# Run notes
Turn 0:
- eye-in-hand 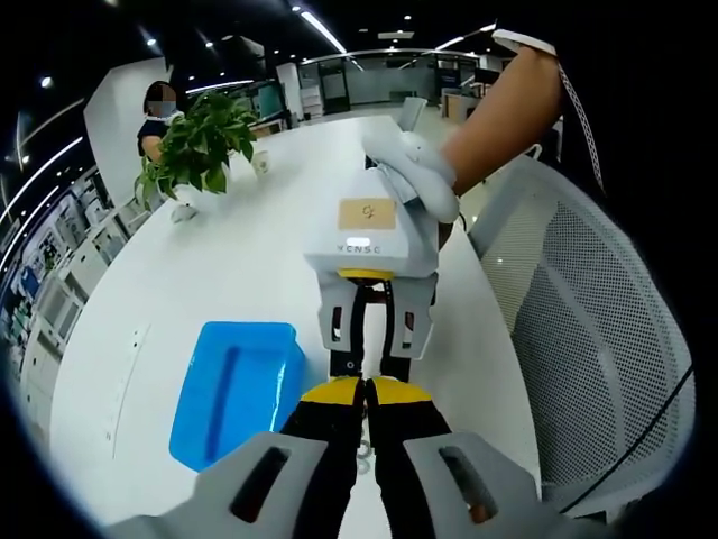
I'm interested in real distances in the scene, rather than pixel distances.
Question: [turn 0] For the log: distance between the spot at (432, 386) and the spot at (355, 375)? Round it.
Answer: 9 centimeters

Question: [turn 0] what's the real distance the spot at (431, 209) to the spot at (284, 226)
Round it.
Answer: 40 centimeters

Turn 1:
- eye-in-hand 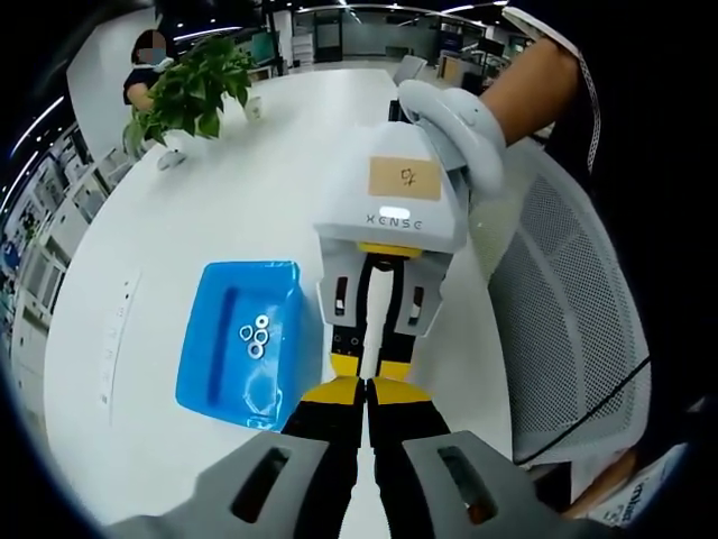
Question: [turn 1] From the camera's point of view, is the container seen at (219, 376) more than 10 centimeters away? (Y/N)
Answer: Y

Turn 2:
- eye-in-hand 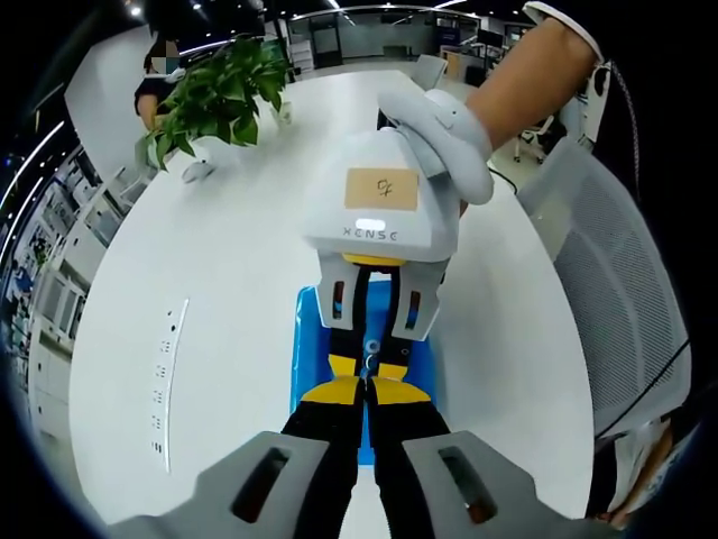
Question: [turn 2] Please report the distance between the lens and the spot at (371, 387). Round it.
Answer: 10 centimeters

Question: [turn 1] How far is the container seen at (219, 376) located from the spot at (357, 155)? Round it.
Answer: 27 centimeters

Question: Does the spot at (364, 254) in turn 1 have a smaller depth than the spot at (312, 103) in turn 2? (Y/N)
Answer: Y

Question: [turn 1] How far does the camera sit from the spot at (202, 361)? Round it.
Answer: 20 centimeters

